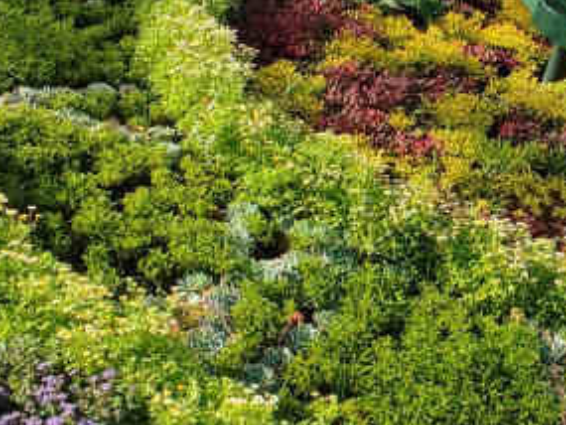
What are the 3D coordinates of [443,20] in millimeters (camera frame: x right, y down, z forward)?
(819, -978, 6499)

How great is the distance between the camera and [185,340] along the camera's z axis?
3985mm

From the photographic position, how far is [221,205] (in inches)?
192

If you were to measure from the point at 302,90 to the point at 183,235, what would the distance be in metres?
1.21

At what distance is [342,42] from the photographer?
606 centimetres

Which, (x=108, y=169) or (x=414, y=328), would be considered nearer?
(x=414, y=328)

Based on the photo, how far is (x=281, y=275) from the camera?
444 centimetres

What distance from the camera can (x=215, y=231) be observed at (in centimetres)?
465

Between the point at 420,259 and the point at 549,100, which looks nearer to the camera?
the point at 420,259

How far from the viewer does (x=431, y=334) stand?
4.16 meters

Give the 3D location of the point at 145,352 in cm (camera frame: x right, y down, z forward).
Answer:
(-38, 40, 382)

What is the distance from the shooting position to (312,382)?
13.0 ft

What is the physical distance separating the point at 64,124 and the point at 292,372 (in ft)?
5.72

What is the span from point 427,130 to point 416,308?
140 centimetres

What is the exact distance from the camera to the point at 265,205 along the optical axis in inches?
187

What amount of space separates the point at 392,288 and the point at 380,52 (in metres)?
1.92

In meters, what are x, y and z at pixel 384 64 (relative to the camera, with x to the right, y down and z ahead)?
(0.47, -0.68, 5.94)

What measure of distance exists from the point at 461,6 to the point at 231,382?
3512mm

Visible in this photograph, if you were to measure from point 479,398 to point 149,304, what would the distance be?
106 cm

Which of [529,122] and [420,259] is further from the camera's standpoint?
[529,122]

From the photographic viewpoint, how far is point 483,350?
13.4ft
